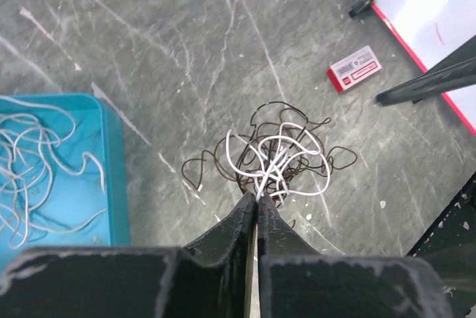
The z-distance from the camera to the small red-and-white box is 388 millimeters.
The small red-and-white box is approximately 37 millimeters in width.
